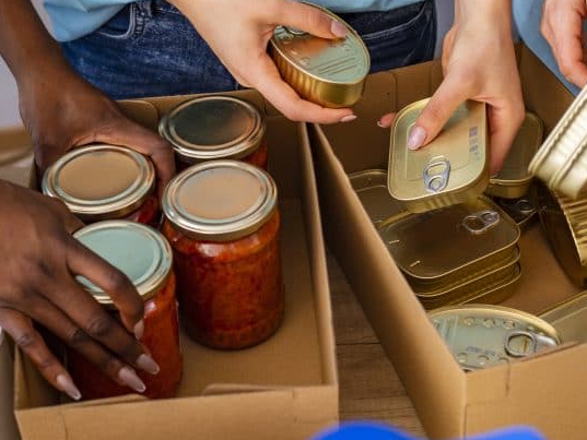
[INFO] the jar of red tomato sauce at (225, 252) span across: 3 inches
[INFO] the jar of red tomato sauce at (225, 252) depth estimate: 40 inches
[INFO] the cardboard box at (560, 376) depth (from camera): 37 inches
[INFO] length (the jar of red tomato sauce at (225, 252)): 5 inches
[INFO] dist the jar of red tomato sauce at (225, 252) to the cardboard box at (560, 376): 9 inches
